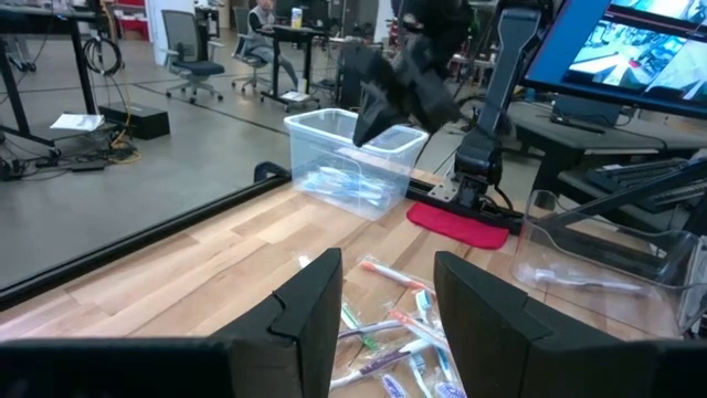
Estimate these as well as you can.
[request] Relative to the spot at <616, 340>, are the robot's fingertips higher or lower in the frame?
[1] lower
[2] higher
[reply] 2
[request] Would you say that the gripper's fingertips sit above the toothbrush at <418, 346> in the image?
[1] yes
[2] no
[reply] 1
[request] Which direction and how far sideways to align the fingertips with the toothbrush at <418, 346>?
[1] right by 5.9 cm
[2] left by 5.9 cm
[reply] 1
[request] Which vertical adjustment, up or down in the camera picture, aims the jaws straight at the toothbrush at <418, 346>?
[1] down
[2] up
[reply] 1
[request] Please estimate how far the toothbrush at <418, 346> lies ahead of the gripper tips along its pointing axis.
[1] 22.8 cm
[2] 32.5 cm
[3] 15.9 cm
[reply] 1
